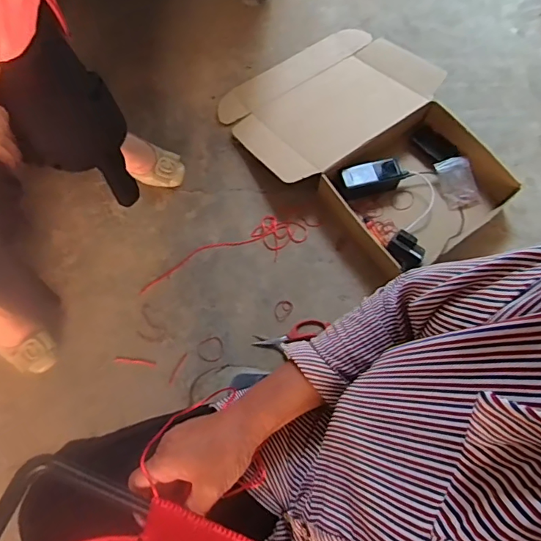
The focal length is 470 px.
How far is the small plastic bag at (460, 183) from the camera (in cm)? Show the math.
Edges: (448, 159), (465, 208)
Physical size ≈ 11.0 cm
Size in pixels = √((465 − 448)² + (208 − 159)²) = 52 px
Depth = focal length × physical size / size in pixels = 470 × 11.0 / 52 = 99.4 cm
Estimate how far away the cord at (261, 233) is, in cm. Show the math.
Edges: (141, 289), (309, 224)
Physical size ≈ 36.8 cm
Size in pixels = √((309 − 141)² + (289 − 224)²) = 180 px
Depth = focal length × physical size / size in pixels = 470 × 36.8 / 180 = 96.1 cm
